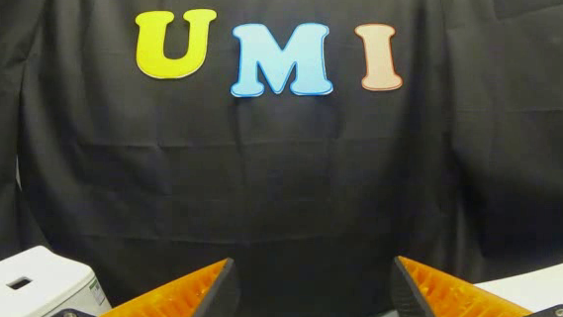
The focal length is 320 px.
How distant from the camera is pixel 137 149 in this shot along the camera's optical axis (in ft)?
3.589

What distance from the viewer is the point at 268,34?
3.741 ft

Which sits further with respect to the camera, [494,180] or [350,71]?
[350,71]

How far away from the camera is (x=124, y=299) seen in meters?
1.084

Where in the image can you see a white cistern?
(23,292)

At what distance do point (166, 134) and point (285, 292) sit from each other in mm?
786

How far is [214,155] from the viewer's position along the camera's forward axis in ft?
3.624

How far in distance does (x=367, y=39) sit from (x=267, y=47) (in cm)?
39.6

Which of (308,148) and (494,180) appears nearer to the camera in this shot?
(494,180)

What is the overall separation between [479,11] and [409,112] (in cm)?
55.6

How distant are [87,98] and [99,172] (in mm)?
324

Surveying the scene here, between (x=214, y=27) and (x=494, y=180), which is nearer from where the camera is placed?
(x=494, y=180)

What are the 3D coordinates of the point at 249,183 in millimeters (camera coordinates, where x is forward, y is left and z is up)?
(1106, 109, -100)

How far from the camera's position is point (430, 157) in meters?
1.141

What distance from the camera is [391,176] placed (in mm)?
1161

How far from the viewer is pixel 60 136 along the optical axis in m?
1.051

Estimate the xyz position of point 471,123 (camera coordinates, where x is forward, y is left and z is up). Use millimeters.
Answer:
(988, -660, 129)

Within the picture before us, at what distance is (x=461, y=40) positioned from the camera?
1046 mm
